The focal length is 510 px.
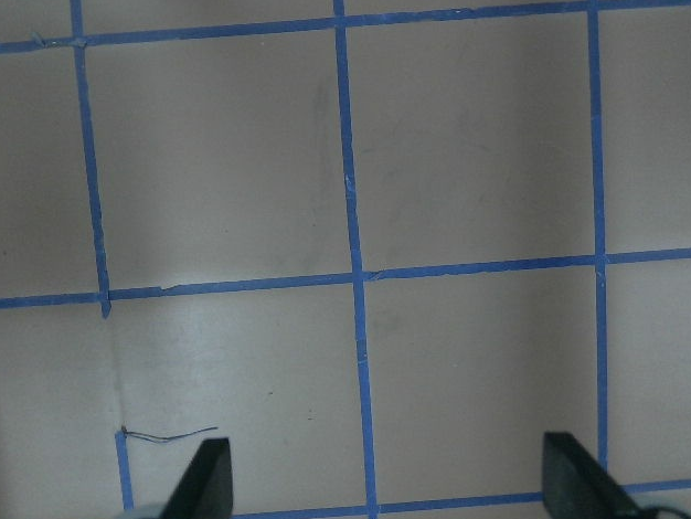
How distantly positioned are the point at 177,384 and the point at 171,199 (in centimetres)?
18.2

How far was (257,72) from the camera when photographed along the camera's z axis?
0.481m

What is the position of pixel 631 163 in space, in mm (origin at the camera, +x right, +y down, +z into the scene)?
(276, -92, 494)

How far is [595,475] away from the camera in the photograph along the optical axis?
0.119 metres

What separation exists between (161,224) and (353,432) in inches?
10.94

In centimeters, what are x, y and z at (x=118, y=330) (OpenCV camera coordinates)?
(-22.2, 7.0, 50.2)

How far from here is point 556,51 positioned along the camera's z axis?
48.3 centimetres

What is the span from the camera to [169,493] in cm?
51.7

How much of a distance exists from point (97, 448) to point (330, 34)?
1.522ft

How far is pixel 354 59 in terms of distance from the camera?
0.481 m

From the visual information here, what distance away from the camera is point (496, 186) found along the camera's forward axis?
0.494m

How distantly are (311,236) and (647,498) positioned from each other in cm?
43.8

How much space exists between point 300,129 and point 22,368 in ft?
1.179

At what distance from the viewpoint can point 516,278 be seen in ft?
1.649

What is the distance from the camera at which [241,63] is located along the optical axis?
1.576 ft

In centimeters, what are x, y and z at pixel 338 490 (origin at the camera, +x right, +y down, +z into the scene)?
(-0.7, 23.5, 52.0)

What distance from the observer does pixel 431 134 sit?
0.489 m

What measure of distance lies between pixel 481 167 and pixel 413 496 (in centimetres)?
33.7
